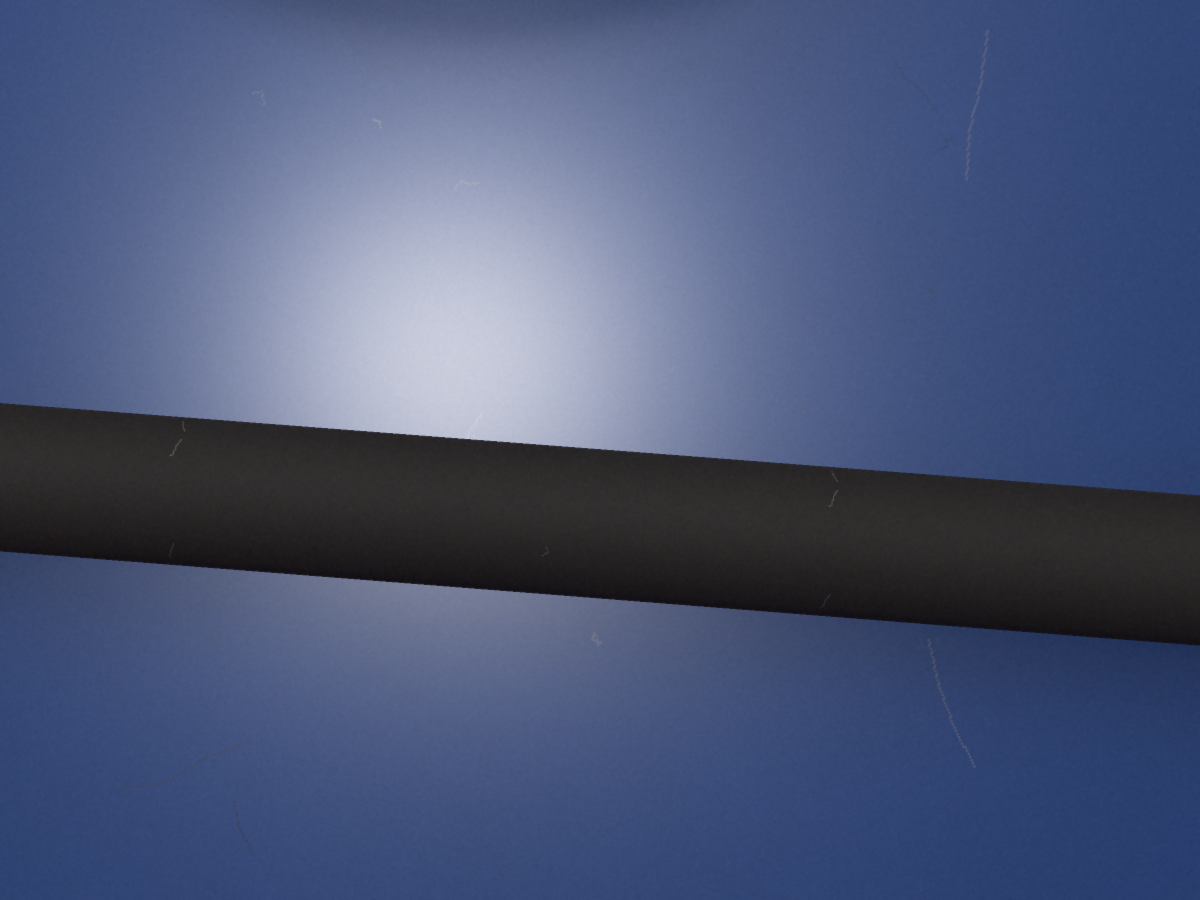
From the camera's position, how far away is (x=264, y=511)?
0.411 metres

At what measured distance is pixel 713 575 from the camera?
0.410 m

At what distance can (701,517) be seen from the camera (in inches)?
16.10

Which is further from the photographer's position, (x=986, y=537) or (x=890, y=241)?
(x=890, y=241)

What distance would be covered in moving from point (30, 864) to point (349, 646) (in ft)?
0.216

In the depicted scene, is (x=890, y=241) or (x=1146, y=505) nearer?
(x=1146, y=505)

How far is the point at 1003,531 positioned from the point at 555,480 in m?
0.073

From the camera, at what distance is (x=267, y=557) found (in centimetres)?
41.5

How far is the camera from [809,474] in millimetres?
415

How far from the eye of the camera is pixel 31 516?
0.413m

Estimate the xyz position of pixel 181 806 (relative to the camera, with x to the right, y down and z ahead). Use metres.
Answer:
(-0.072, 0.061, 0.431)

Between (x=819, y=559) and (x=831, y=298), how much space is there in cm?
5.3

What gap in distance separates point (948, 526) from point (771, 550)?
1.14 inches

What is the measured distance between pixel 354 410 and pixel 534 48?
0.071 m

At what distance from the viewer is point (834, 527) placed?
408mm

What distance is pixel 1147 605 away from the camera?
408 mm

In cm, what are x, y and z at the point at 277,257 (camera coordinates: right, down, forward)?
(-5.6, -3.4, 44.0)

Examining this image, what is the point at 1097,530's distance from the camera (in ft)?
1.339

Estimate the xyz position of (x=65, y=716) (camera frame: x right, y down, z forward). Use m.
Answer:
(-0.092, 0.046, 0.433)

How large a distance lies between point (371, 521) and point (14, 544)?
2.39 inches
